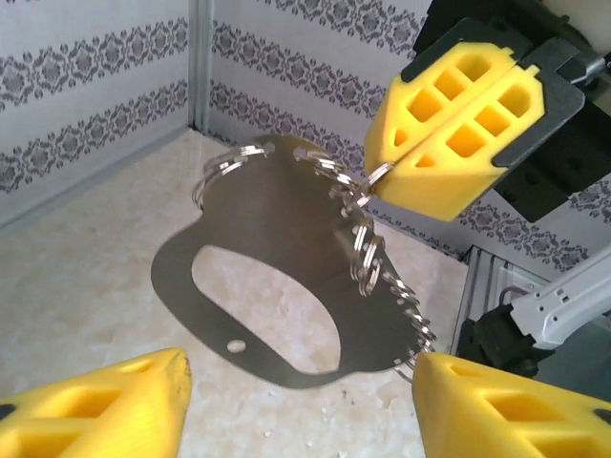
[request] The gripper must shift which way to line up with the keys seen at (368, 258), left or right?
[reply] right
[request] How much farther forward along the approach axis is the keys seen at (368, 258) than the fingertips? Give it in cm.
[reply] 5.3
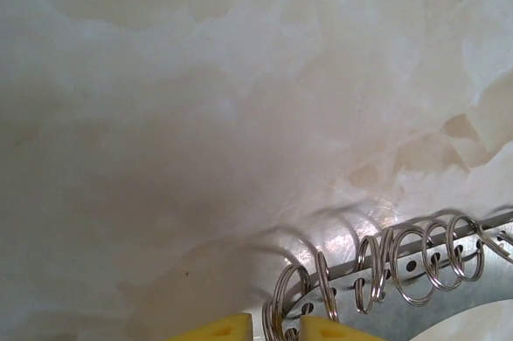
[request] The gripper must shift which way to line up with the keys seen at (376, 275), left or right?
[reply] right
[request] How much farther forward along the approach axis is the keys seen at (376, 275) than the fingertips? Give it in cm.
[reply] 2.2
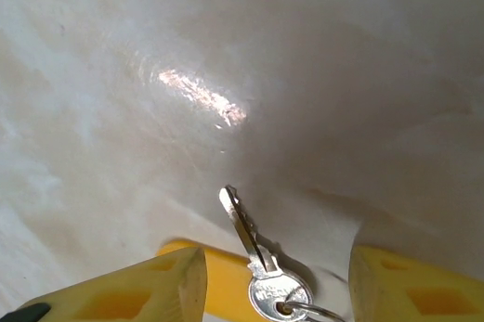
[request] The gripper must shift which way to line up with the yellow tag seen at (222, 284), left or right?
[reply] left
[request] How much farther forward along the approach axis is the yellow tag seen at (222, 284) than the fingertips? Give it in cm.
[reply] 0.9
